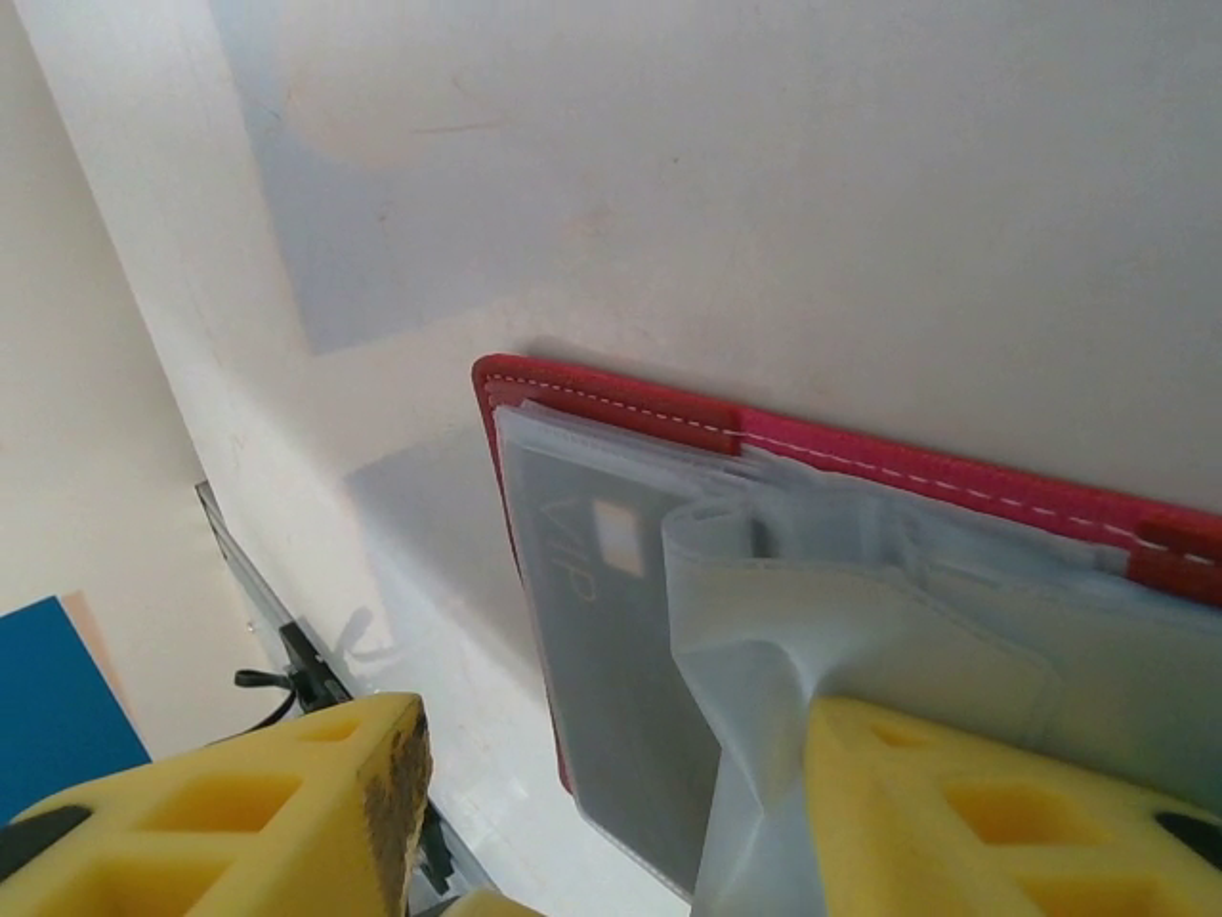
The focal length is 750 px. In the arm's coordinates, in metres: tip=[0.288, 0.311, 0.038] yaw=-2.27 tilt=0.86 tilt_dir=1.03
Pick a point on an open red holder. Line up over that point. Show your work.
Open red holder: pixel (631, 411)
Where the gripper would land: (761, 622)
Error right in the image ~ -0.025 m
Error up in the image ~ 0.026 m
Image right, in the arm's axes = (cos(yaw), sin(yaw)) = (cos(-2.27), sin(-2.27)) = (-0.644, -0.765)
Image up, in the arm's axes = (-sin(yaw), cos(yaw)) = (0.765, -0.644)
Move = error right * image right + error up * image up = -0.025 * (-0.644, -0.765) + 0.026 * (0.765, -0.644) = (0.036, 0.002) m
Target = tip + move = (0.288, 0.311) + (0.036, 0.002) = (0.324, 0.313) m
Length of the move = sqrt(0.036**2 + 0.002**2) = 0.036 m
Lined up already (within 0.02 m)? 0.036 >= 0.02, so no
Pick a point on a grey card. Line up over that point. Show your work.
Grey card: pixel (608, 612)
Where the gripper would land: (761, 622)
Error right in the image ~ -0.020 m
Error up in the image ~ -0.004 m
Image right, in the arm's axes = (cos(yaw), sin(yaw)) = (cos(-2.27), sin(-2.27)) = (-0.644, -0.765)
Image up, in the arm's axes = (-sin(yaw), cos(yaw)) = (0.765, -0.644)
Move = error right * image right + error up * image up = -0.020 * (-0.644, -0.765) + (-0.004) * (0.765, -0.644) = (0.010, 0.018) m
Target = tip + move = (0.288, 0.311) + (0.010, 0.018) = (0.298, 0.329) m
Length of the move = sqrt(0.010**2 + 0.018**2) = 0.021 m
Lined up already (within 0.02 m)? 0.021 >= 0.02, so no
